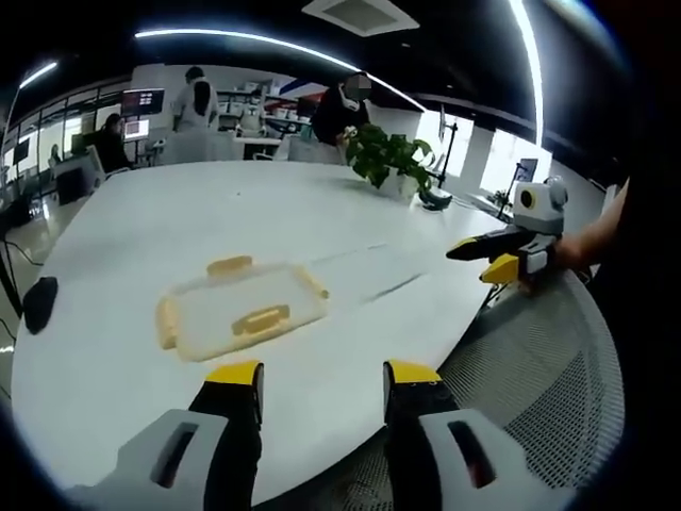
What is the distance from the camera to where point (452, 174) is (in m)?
5.035

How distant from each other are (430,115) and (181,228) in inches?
268.15

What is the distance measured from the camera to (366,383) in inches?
7.51

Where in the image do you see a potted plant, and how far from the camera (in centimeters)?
(388, 163), 79.4 centimeters

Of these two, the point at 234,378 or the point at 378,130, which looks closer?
the point at 234,378

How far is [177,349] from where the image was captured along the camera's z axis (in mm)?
166

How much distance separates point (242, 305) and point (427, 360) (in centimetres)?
22.5

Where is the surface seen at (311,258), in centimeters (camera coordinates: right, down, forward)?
(-3.7, 0.1, 36.6)

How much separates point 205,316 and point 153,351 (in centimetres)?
7.5

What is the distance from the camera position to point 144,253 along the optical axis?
10.49 inches

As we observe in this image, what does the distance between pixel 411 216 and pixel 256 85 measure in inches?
238.31

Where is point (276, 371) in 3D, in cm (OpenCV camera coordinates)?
(-5.3, 10.4, 18.4)

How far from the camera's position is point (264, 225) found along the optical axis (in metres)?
0.432

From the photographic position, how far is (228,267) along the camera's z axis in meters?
0.253

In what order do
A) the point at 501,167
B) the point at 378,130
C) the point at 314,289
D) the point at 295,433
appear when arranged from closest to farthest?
the point at 295,433, the point at 314,289, the point at 378,130, the point at 501,167

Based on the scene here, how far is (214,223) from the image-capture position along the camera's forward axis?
400mm

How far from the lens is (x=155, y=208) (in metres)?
0.408

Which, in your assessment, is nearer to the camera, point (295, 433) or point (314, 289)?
point (295, 433)

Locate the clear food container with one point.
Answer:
(243, 310)

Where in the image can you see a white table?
(138, 224)
